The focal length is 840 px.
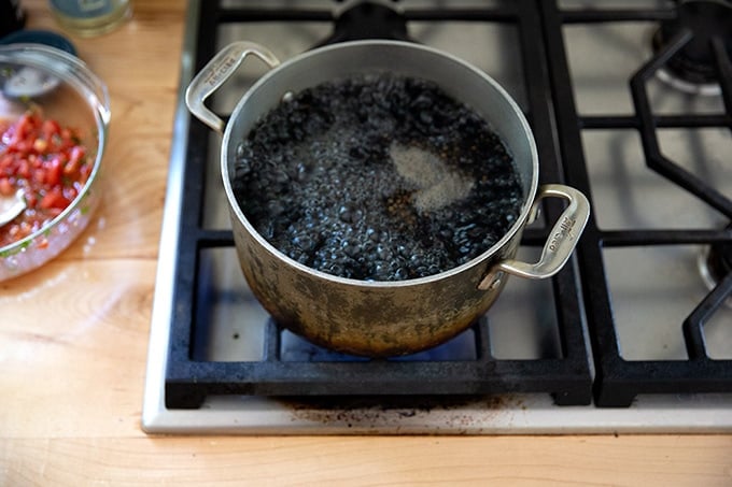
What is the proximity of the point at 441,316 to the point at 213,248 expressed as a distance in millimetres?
255

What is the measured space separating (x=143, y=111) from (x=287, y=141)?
0.22 meters

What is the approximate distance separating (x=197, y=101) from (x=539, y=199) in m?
0.27

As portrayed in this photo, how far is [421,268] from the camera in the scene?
2.04ft

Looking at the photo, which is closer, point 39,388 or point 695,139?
point 39,388

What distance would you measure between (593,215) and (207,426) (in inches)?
14.9

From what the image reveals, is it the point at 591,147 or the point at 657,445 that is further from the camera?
the point at 591,147

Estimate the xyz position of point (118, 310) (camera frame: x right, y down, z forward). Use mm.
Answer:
(-217, 59, 737)

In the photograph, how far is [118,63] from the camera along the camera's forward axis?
87 cm

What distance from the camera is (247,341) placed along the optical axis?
28.3 inches

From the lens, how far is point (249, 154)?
678mm

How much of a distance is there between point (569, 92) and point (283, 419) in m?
0.42

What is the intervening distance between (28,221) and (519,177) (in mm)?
442

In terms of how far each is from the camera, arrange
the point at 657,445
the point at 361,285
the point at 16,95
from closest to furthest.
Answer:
the point at 361,285 < the point at 657,445 < the point at 16,95

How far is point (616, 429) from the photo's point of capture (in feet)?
2.23

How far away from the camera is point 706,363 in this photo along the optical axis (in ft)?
2.20

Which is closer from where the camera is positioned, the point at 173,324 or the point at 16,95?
the point at 173,324

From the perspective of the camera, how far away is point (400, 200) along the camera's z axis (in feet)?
2.19

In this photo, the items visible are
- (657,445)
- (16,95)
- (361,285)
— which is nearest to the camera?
(361,285)

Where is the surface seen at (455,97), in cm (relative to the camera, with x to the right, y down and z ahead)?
(8, -13, 72)

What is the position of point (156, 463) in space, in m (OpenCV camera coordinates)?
(-0.17, 0.17, 0.66)

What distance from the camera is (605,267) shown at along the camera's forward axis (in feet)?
2.50

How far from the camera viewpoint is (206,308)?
0.74 m
